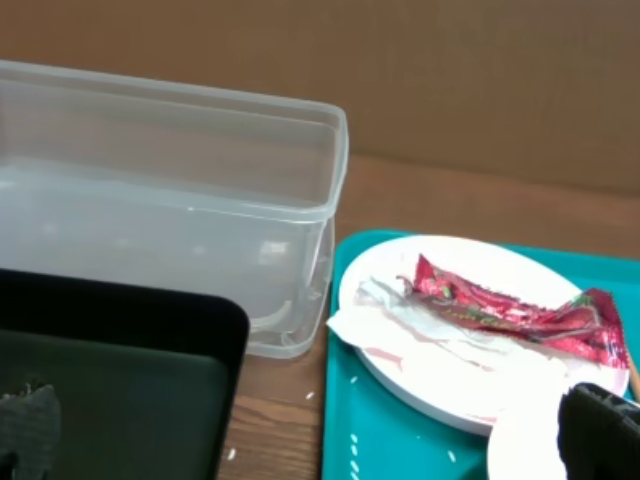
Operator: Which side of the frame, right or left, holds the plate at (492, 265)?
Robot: right
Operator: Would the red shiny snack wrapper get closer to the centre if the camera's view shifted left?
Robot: no
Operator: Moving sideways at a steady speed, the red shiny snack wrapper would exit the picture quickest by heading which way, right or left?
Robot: right
